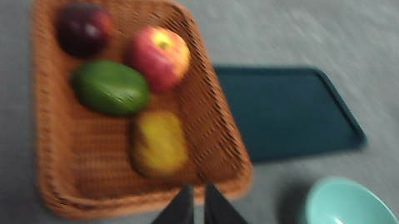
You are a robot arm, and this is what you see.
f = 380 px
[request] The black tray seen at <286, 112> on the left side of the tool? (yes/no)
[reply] no
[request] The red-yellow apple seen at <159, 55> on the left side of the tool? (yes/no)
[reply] yes
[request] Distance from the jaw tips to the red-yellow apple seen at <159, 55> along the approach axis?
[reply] approx. 306 mm
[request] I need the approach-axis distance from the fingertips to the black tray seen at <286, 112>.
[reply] approx. 398 mm
